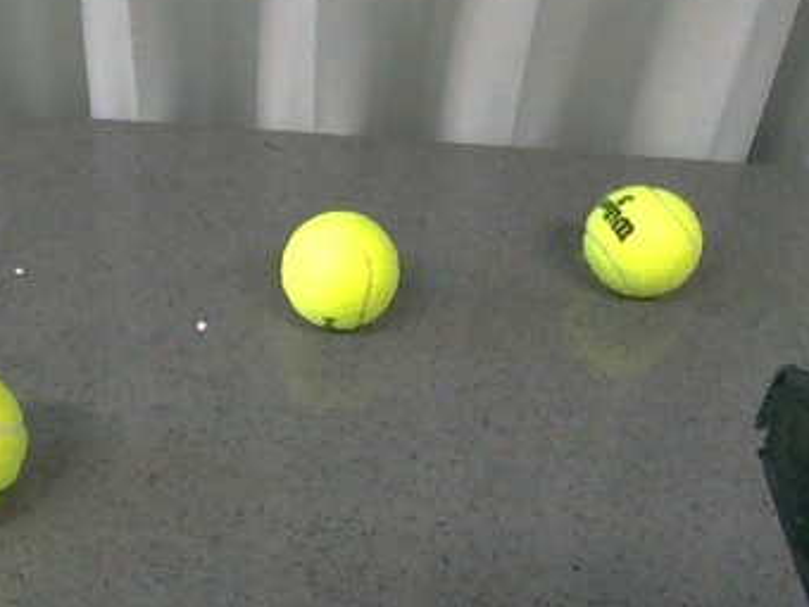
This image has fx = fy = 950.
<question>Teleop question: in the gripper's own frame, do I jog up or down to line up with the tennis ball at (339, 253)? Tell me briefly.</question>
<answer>Move the gripper down.</answer>
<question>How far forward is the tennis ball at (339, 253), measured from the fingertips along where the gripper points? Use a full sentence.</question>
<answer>For the fingertips to be even with the tennis ball at (339, 253), the arm must advance 363 mm.</answer>
